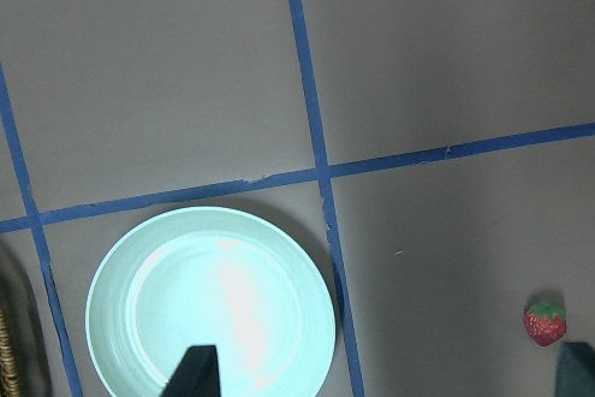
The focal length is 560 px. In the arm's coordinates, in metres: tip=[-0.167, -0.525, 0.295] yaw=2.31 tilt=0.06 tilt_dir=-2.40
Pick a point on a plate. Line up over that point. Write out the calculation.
Plate: pixel (198, 276)
Going straight down, the gripper lands at: (369, 218)
Offset right in the image ≈ -0.139 m
Offset up in the image ≈ -0.045 m
Image right, in the arm's axes = (cos(yaw), sin(yaw)) = (cos(2.31), sin(2.31)) = (-0.674, 0.739)
Image up, in the arm's axes = (-sin(yaw), cos(yaw)) = (-0.739, -0.674)
Move = offset right · image right + offset up · image up = -0.139 · (-0.674, 0.739) + (-0.045) · (-0.739, -0.674) = (0.127, -0.072) m
New position = tip + move = (-0.167, -0.525) + (0.127, -0.072) = (-0.040, -0.597) m
Length of the move = √(0.127² + (-0.072)²) = 0.146 m
Lined up before the move (within 0.02 m)? 0.146 ≥ 0.02, so no
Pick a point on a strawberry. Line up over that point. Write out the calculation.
Strawberry: pixel (543, 318)
Going straight down, the gripper lands at: (369, 218)
Offset right in the image ≈ 0.134 m
Offset up in the image ≈ -0.077 m
Image right, in the arm's axes = (cos(yaw), sin(yaw)) = (cos(2.31), sin(2.31)) = (-0.674, 0.739)
Image up, in the arm's axes = (-sin(yaw), cos(yaw)) = (-0.739, -0.674)
Move = offset right · image right + offset up · image up = 0.134 · (-0.674, 0.739) + (-0.077) · (-0.739, -0.674) = (-0.033, 0.151) m
New position = tip + move = (-0.167, -0.525) + (-0.033, 0.151) = (-0.200, -0.374) m
Length of the move = √((-0.033)² + 0.151²) = 0.155 m
Lined up before the move (within 0.02 m)? 0.155 ≥ 0.02, so no
